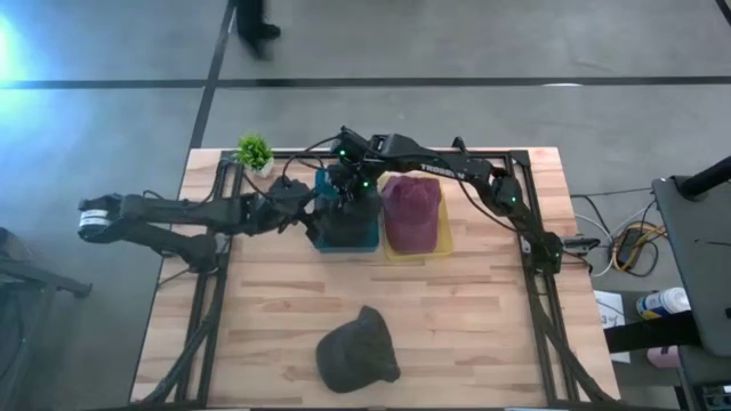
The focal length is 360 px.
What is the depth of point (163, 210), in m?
0.705
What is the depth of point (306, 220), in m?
0.874
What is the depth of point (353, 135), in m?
0.773
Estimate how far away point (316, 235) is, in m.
0.851
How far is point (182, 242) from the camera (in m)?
0.863
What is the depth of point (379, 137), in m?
0.799
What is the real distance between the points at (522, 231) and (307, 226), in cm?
50.5
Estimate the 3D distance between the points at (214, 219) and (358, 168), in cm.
33.2
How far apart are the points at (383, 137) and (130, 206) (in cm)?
51.9
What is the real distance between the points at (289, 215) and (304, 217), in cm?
5.0
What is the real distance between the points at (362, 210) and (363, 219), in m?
0.025
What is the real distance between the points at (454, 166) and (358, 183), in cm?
22.9
